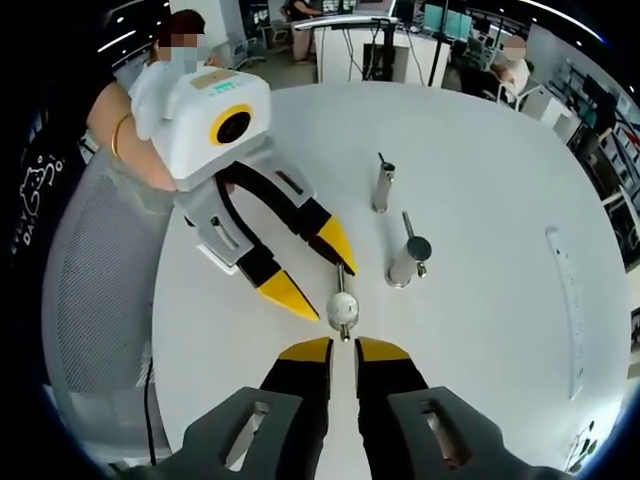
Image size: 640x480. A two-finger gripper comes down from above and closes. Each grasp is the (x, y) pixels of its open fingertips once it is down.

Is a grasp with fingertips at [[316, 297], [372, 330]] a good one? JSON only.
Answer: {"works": true}

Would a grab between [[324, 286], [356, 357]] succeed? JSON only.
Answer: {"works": true}

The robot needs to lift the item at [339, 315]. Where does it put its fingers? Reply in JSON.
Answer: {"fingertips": [[316, 333], [370, 300]]}

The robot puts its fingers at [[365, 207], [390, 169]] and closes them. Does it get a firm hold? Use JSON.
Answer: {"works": true}

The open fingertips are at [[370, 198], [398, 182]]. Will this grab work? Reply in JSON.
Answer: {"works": true}

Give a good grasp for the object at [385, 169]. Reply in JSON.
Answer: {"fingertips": [[365, 184], [401, 193]]}

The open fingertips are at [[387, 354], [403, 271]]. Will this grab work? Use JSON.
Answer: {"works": false, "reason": "finger_hits_object"}

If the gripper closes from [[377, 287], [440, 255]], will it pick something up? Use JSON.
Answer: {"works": true}

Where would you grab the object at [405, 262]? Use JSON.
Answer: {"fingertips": [[376, 281], [434, 249]]}

